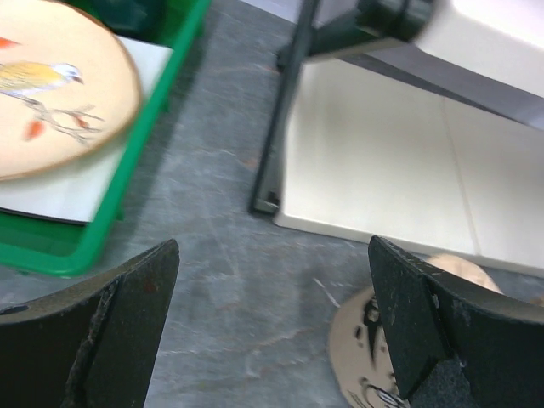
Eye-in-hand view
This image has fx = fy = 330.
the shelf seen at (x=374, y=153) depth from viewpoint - 37.9cm
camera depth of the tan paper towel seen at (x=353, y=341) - 25.6cm
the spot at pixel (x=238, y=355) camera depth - 26.8cm
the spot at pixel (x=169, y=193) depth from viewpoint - 31.0cm
